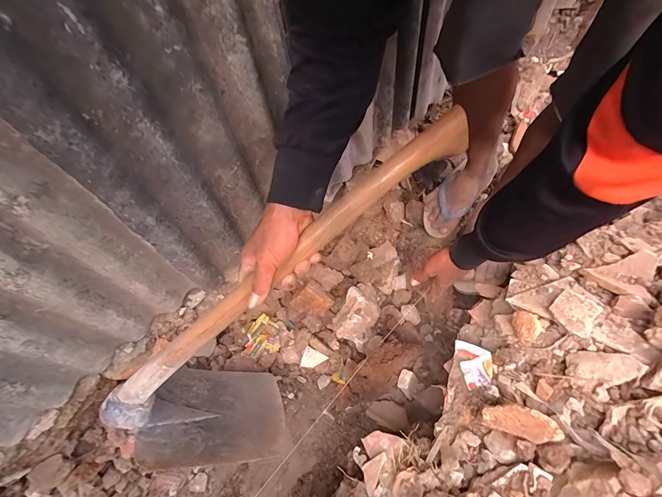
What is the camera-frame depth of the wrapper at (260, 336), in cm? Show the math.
Edge pixels: (261, 314), (261, 354)
Physical span across the view ≈ 8.9 cm
Apparent span = 354 − 314 = 40 px
Focal length ≈ 310 px
Depth = focal length × physical span ÷ apparent span = 310 × 8.9 ÷ 40 = 69.0 cm
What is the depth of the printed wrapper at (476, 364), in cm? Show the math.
Edge pixels: (456, 339), (473, 389)
Physical span across the view ≈ 7.9 cm
Apparent span = √((473 − 456)² + (389 − 339)²) = 53 px
Depth = focal length × physical span ÷ apparent span = 310 × 7.9 ÷ 53 = 46.2 cm
